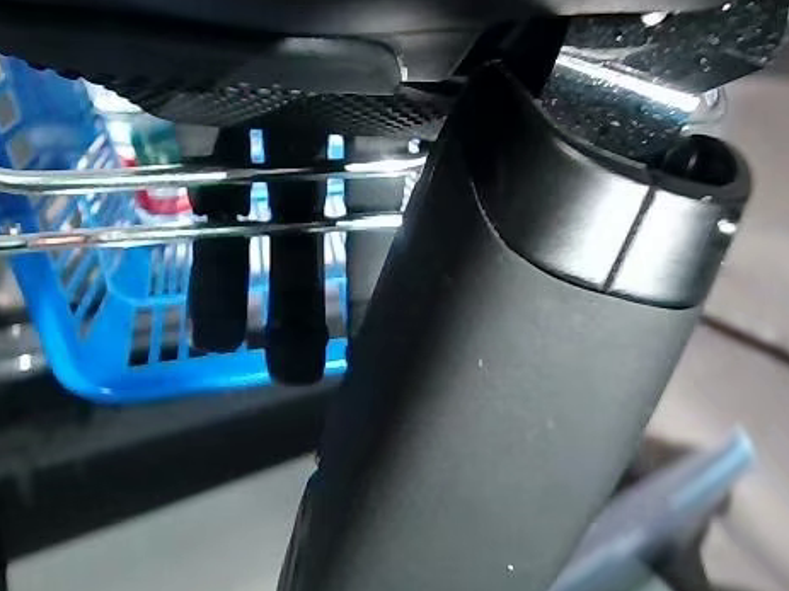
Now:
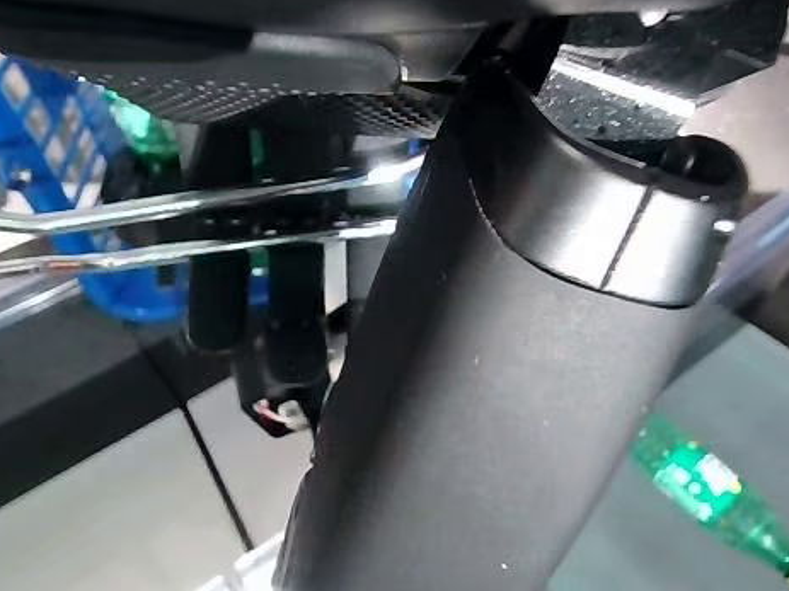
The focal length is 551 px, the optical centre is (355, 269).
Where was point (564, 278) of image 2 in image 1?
moved
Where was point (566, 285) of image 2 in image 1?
moved
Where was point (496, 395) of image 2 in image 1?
moved
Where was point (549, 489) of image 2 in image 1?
moved
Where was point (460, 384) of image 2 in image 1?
moved
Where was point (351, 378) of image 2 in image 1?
on the gripper
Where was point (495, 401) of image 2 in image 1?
moved
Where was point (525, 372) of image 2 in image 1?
moved
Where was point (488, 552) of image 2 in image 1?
moved
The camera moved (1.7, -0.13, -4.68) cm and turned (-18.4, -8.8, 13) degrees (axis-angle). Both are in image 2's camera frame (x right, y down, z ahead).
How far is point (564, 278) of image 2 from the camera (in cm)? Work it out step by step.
In image 1: it moved, so can't triangulate
Estimated depth ≈ 7.3 cm
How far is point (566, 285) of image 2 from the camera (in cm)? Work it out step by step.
In image 1: it moved, so can't triangulate
Estimated depth ≈ 7.3 cm
